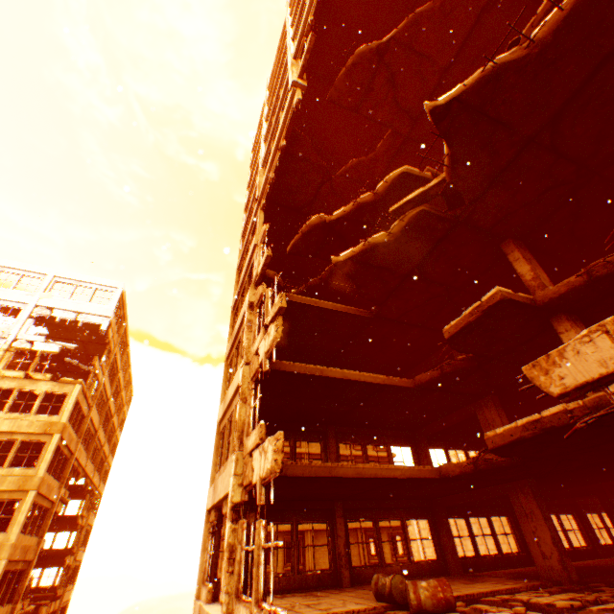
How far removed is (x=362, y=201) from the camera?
11383 millimetres

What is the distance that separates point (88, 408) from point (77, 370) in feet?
12.0

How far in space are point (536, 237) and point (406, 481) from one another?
892 centimetres

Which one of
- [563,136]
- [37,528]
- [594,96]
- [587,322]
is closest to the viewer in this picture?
[594,96]

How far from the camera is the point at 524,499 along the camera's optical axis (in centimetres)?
1050

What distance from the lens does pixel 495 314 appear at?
26.6ft

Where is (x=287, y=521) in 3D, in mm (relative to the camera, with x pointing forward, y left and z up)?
(11648, 746, -8136)

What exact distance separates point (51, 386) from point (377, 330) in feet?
70.7

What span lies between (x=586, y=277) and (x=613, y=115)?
3.88 m

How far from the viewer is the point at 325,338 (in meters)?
14.1

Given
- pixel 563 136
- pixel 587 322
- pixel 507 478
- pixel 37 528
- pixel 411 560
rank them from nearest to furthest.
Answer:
pixel 563 136 < pixel 587 322 < pixel 507 478 < pixel 411 560 < pixel 37 528

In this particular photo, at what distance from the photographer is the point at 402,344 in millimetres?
14914

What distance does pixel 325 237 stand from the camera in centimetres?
1280

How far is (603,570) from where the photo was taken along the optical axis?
35.1 feet

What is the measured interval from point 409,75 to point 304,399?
1279 centimetres

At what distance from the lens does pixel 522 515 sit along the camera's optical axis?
10461 millimetres

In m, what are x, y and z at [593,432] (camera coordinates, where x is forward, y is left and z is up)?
(6.51, -6.07, -2.65)

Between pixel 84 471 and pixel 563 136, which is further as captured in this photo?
pixel 84 471

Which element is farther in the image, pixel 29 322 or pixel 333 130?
pixel 29 322

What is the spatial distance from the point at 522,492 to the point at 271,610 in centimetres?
1025

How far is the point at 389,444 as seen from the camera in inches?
597

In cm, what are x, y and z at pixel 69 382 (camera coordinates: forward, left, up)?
(2081, 1610, -511)

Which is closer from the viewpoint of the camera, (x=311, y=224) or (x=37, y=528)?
(x=311, y=224)
